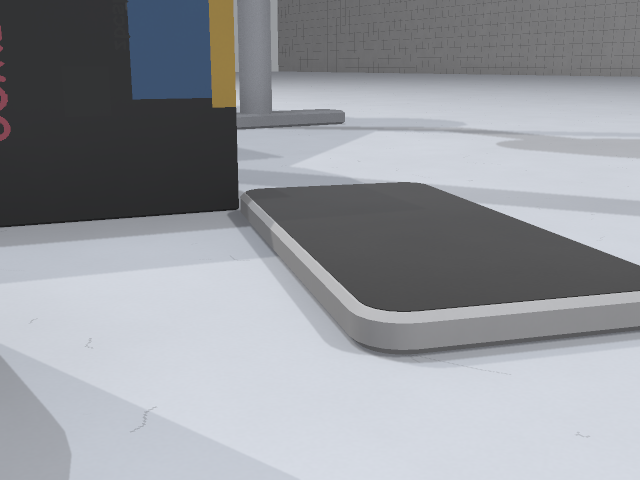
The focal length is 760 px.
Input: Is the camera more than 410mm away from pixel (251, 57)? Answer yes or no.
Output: Yes.
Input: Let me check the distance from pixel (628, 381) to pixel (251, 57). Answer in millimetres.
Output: 524mm.
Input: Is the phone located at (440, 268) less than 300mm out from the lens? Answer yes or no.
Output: Yes.
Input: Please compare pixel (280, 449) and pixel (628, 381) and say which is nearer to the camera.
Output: Pixel (280, 449).
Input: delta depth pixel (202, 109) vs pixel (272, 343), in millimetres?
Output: 119mm.
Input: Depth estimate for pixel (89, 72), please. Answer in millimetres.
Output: 247mm.
